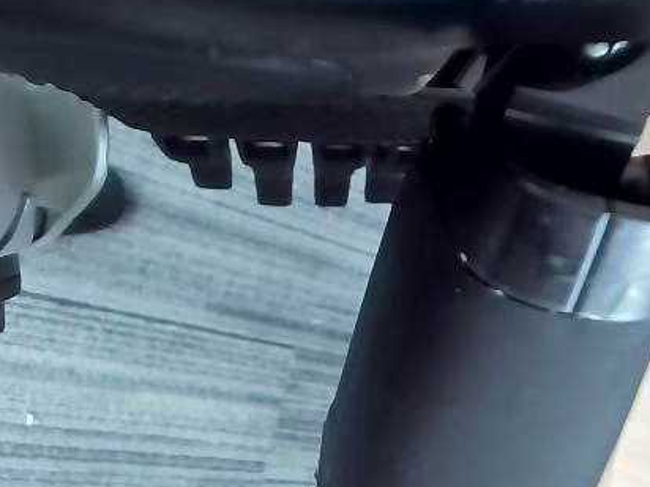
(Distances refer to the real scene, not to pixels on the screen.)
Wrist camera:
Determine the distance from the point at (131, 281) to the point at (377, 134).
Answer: Estimated: 39.7 centimeters.
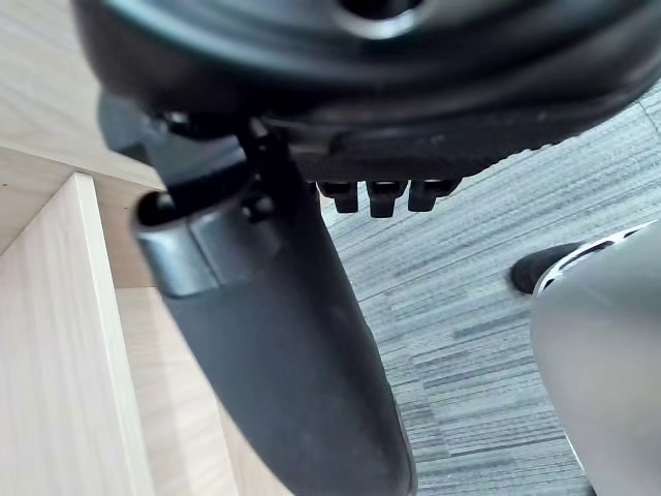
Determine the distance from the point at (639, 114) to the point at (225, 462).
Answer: Estimated: 102.2 centimeters.
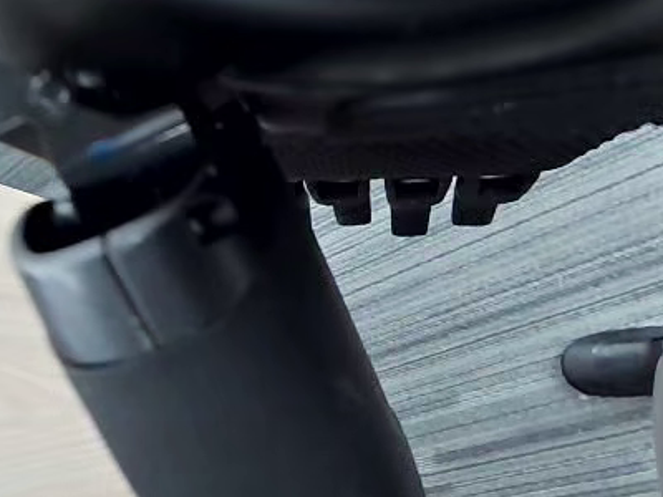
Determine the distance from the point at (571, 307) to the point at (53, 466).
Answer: Estimated: 53.9 centimeters.
